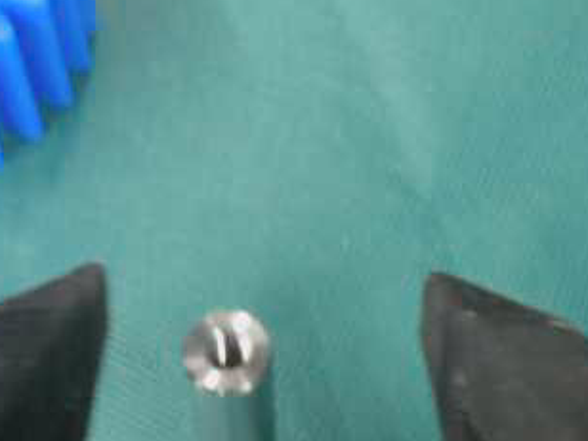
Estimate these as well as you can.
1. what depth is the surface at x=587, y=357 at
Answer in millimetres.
About 119 mm
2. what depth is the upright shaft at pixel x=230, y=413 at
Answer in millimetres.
About 164 mm
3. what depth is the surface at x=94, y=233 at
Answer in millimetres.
About 225 mm
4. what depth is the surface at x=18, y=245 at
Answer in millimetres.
About 224 mm
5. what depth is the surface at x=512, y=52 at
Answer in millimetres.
About 247 mm
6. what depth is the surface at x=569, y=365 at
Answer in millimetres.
About 117 mm
